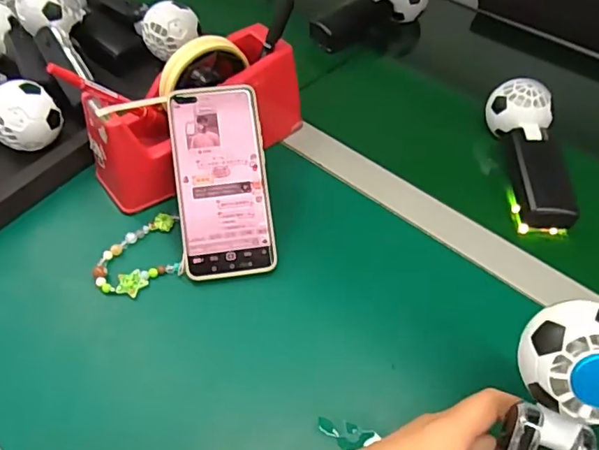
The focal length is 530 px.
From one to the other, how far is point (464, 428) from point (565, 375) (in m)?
0.065

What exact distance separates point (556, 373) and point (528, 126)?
0.320 m

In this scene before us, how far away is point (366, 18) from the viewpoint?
68.4cm

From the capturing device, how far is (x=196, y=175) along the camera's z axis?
43.8cm

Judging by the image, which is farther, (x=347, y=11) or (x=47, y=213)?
(x=347, y=11)

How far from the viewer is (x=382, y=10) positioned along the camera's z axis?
69.3 cm

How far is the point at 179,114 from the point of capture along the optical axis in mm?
445

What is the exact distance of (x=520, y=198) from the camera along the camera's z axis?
19.25 inches

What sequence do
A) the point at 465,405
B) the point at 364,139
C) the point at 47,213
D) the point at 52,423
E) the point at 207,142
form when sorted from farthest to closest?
the point at 364,139
the point at 47,213
the point at 207,142
the point at 52,423
the point at 465,405

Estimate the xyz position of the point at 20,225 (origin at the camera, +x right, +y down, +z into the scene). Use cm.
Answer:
(-25.6, 0.0, 48.3)

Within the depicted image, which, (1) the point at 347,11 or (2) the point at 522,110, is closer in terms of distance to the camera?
(2) the point at 522,110

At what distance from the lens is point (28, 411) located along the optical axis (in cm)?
38.7

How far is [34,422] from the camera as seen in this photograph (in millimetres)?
384

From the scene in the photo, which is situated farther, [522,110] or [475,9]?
[475,9]

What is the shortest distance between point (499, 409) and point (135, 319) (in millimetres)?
277

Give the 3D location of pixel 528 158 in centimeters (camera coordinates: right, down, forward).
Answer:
(21.5, -6.2, 49.2)

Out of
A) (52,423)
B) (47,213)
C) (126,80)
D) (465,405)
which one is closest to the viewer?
(465,405)

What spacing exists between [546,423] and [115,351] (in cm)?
30.8

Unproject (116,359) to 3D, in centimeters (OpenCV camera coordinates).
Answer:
(-14.4, 10.6, 41.3)

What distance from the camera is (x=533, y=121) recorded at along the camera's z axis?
52.3 centimetres

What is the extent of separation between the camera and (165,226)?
47.1 cm

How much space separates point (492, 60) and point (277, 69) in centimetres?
41.3

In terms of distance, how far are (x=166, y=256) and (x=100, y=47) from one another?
279 mm
